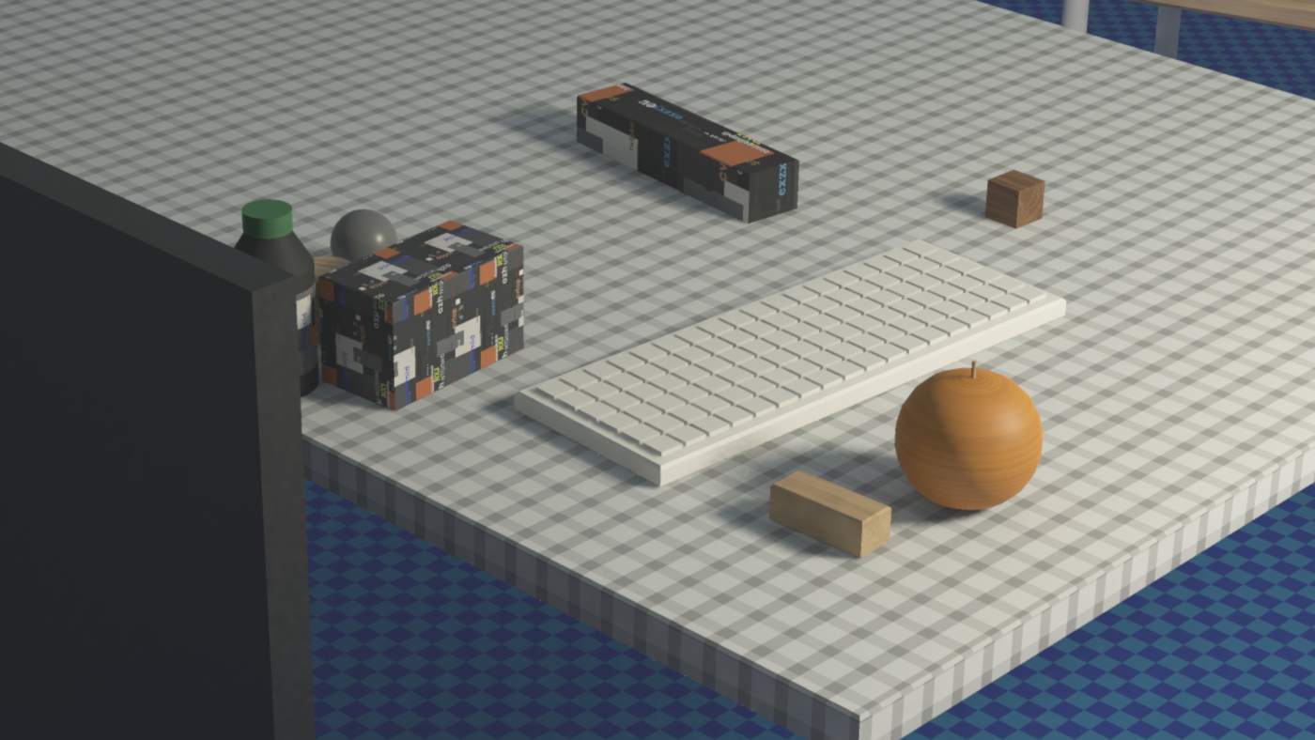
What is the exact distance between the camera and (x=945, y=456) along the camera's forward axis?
157.2 centimetres

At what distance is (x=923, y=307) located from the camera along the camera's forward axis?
5.987 ft

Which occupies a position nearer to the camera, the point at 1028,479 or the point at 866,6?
the point at 1028,479

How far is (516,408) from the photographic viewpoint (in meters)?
1.713

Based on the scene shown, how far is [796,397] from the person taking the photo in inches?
66.99

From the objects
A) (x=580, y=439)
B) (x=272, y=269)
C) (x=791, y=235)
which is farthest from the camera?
(x=791, y=235)

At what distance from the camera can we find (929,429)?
1577 mm

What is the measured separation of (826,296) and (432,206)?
1.055ft

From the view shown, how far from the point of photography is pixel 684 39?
232.2cm

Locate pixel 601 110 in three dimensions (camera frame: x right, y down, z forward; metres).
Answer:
(-0.041, -0.190, 2.078)

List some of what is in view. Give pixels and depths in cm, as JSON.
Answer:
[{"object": "box", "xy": [421, 314], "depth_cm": 170.4}, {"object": "block", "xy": [829, 514], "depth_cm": 156.5}]

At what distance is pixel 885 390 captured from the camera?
68.65 inches

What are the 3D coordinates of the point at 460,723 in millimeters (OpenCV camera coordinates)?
(-179, 322, 2590)

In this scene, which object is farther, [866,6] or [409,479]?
[866,6]

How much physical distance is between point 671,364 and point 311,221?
35.6 centimetres

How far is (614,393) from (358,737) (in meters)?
0.951

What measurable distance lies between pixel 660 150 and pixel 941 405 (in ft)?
1.688

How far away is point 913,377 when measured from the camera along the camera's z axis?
175.9 cm
